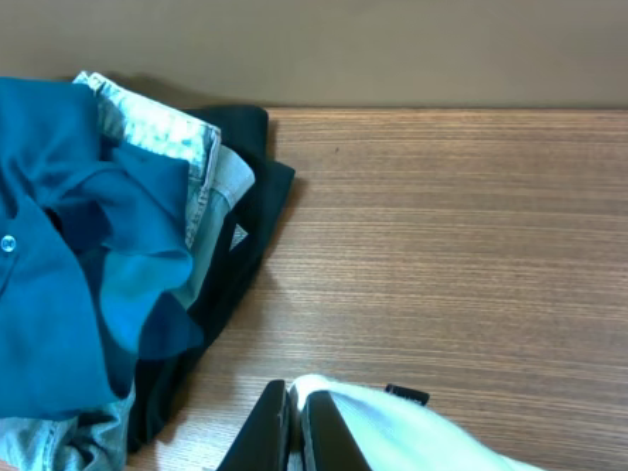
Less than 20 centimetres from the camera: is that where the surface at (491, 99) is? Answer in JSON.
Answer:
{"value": false}
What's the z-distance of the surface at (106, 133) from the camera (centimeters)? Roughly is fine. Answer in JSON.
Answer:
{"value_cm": 36}
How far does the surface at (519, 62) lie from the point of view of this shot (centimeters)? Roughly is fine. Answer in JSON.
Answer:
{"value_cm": 35}
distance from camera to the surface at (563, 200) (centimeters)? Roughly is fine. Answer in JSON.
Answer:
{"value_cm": 36}
